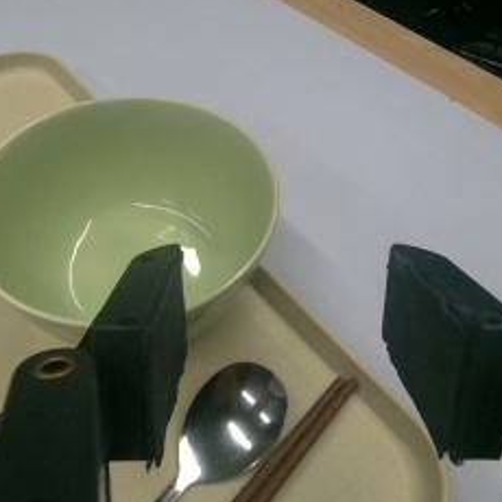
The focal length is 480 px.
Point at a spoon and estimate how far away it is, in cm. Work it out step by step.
Position in the image: (232, 424)
Endpoints: (185, 430), (258, 460)
Span in the image = sqrt((258 - 185)^2 + (460 - 430)^2) = 79 px
Actual span: about 3.0 cm
Depth = focal length * actual span / span in the image = 480 * 3.0 / 79 = 18.2 cm
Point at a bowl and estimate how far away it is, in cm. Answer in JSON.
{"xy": [129, 175], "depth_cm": 24.6}
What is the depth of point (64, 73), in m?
0.33
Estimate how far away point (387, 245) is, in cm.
26.7
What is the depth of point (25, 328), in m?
0.22
